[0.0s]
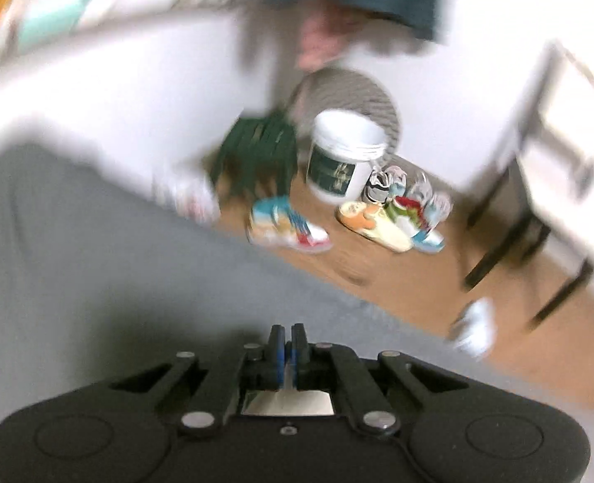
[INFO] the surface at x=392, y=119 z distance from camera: 112.1 cm
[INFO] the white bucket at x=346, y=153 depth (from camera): 89.1 cm
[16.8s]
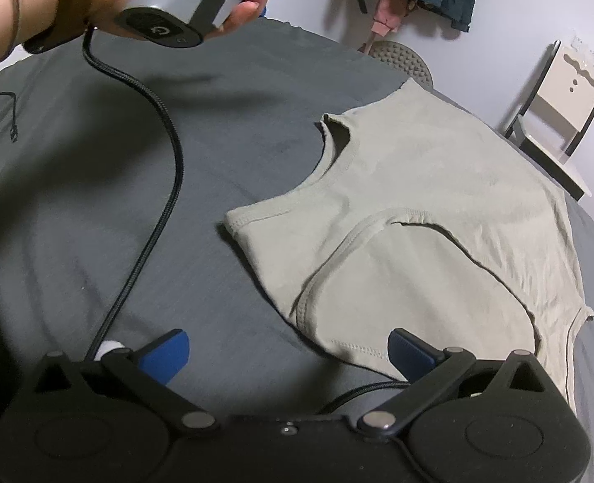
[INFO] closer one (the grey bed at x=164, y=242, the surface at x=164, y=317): The surface at x=164, y=317
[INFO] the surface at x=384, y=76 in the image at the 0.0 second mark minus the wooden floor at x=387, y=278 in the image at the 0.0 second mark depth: 18.4 cm
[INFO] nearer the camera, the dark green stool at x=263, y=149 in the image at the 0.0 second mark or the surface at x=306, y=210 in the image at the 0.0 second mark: The dark green stool at x=263, y=149 in the image at the 0.0 second mark
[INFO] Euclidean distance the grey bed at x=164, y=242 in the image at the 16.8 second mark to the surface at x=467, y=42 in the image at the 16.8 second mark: 167.4 cm
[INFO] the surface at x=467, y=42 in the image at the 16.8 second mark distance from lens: 112.3 cm
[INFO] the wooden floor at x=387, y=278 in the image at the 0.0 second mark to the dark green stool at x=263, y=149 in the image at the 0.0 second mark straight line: 51.1 cm
